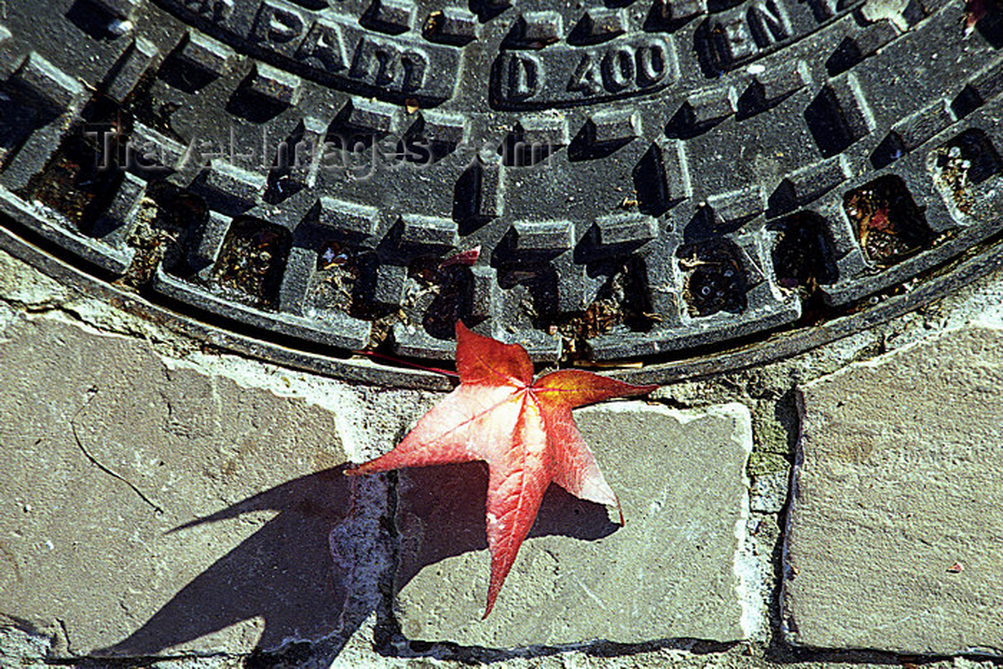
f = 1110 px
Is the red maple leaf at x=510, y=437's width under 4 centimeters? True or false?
false
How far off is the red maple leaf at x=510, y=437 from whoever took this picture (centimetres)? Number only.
33.9
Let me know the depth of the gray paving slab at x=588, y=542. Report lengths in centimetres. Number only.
37.1
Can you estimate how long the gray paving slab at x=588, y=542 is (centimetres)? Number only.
11.9
